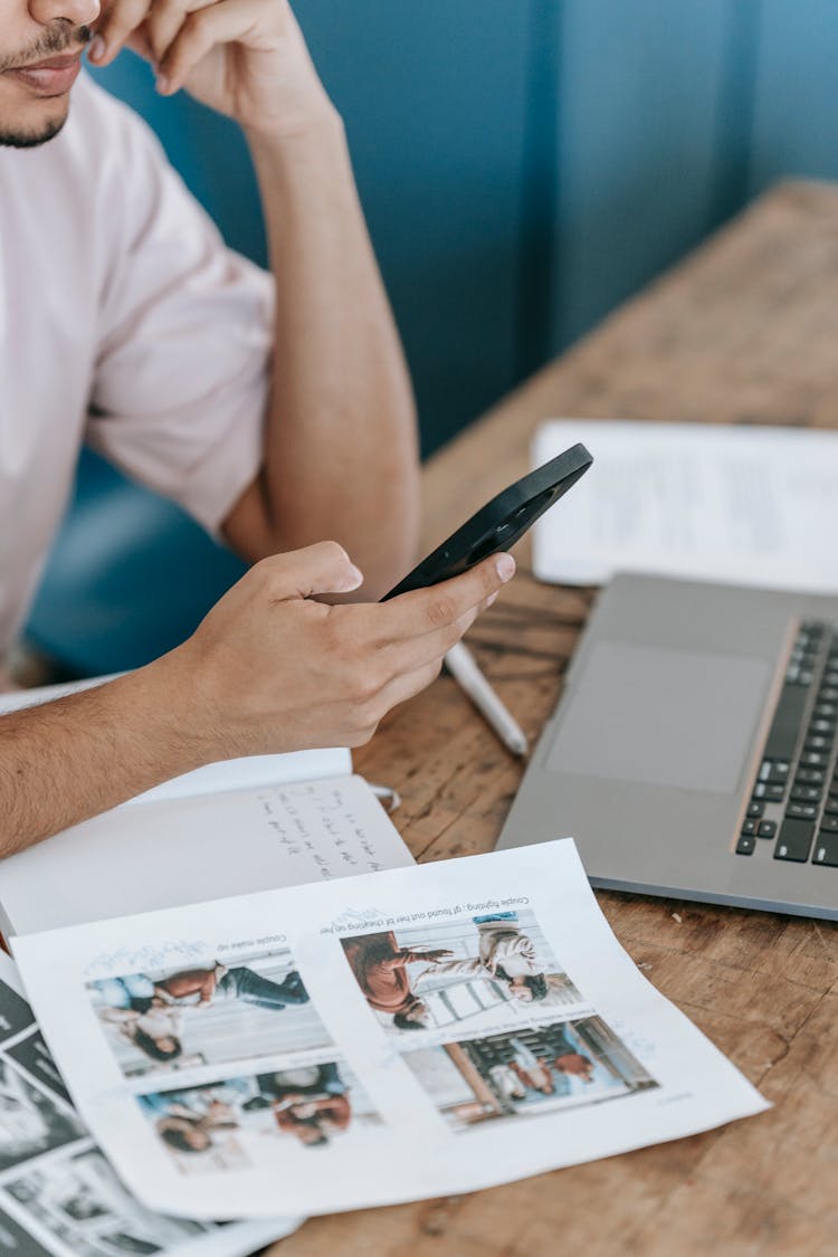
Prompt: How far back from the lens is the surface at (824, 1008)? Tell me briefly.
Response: Roughly 0.896 metres.

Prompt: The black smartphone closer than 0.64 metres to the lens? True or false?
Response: false

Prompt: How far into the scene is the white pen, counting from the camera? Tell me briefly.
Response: Roughly 1.093 metres.

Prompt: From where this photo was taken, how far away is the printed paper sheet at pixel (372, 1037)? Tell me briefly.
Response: Its depth is about 0.855 metres.

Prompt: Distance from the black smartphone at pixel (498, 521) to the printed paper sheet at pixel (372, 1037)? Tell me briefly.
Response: ~0.209 metres

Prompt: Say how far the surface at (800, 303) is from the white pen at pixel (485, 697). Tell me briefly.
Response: Approximately 0.639 metres.

